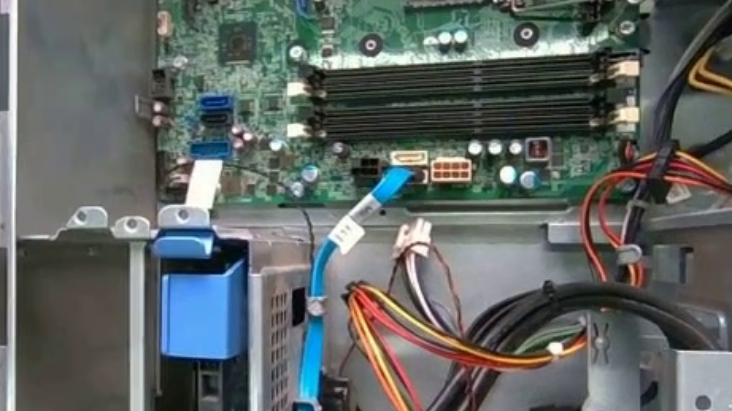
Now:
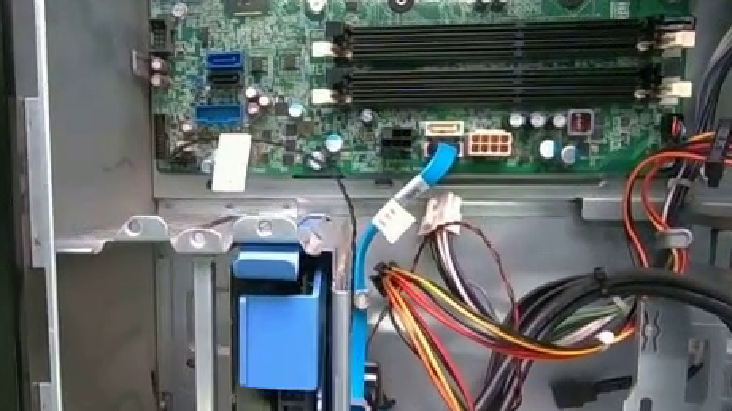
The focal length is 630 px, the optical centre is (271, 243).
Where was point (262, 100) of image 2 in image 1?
[246, 136]
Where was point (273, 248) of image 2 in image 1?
[191, 233]
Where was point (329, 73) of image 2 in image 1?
[303, 110]
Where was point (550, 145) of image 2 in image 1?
[510, 171]
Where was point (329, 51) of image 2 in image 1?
[302, 90]
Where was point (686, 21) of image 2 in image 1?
[632, 53]
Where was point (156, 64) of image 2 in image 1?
[157, 107]
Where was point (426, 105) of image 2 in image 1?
[394, 137]
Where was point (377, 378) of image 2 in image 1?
[346, 392]
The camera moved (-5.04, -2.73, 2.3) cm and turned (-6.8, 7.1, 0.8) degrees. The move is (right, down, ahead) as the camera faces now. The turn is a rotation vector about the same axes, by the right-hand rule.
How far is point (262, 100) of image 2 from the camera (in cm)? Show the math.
Match in image 1: (246, 136)
Lens distortion: small
Corrected for the turn = (246, 136) rotated by (6.8, -7.1, -0.8) degrees = (163, 56)
Disparity in x = 163 - 262 = -99 px
Pixels from centre = 163 - 271 = -108 px
Depth = (focal length * move right - pixels from centre * move ahead) / disparity = (630 * (-5.04) - (-108) * 2.3) / (-99) = (-3175.2 - (-248.4)) / (-99) = -2926.8 / (-99) = 29.6 cm
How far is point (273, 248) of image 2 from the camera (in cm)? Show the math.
Match in image 1: (191, 233)
Lens distortion: small
Corrected for the turn = (191, 233) rotated by (6.8, -7.1, -0.8) degrees = (108, 158)
Disparity in x = 108 - 273 = -165 px
Pixels from centre = 108 - 271 = -163 px
Depth = (focal length * move right - pixels from centre * move ahead) / disparity = (630 * (-5.04) - (-163) * 2.3) / (-165) = (-3175.2 - (-374.9)) / (-165) = -2800.3 / (-165) = 17.0 cm
